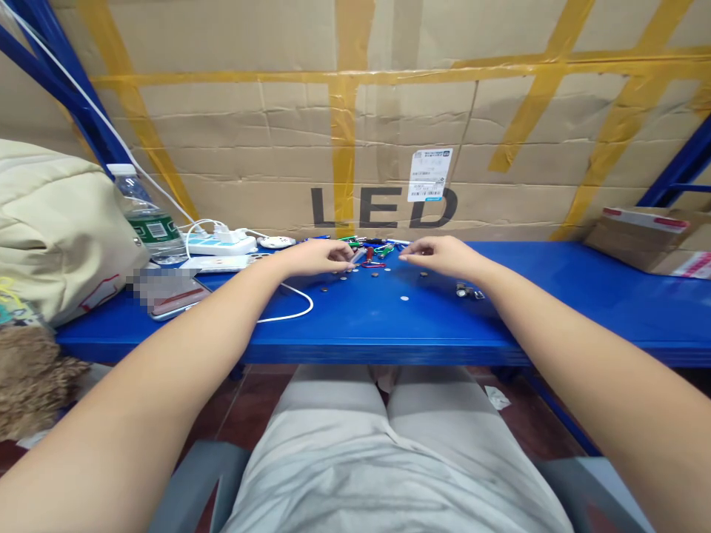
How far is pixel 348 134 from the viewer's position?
0.441 meters

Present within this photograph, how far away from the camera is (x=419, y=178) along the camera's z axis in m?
0.504

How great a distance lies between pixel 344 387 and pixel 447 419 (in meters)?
0.181

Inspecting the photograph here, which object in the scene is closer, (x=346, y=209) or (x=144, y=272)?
(x=144, y=272)

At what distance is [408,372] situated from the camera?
0.531 metres

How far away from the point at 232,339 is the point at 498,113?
0.620 metres

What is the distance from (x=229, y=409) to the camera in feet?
2.876

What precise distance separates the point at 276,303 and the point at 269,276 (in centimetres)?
9.8

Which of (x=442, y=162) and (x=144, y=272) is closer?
(x=144, y=272)

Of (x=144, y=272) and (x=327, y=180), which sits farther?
(x=327, y=180)

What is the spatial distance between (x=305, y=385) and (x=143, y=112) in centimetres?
72.2

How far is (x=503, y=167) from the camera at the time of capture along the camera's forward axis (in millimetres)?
491

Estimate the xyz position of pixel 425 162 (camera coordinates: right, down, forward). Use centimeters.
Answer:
(14.1, -27.9, 48.0)

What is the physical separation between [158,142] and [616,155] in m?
0.893

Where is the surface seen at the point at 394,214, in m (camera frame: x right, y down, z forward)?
(0.091, -0.162, 0.557)

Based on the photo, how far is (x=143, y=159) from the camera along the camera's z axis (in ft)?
1.488

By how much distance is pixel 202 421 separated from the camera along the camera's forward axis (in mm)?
828

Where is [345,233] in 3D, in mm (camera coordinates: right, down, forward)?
(-27, -109, 578)

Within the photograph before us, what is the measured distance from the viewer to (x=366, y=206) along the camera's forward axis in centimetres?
54.2

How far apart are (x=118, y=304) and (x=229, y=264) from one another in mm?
174

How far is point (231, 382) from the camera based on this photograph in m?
0.968
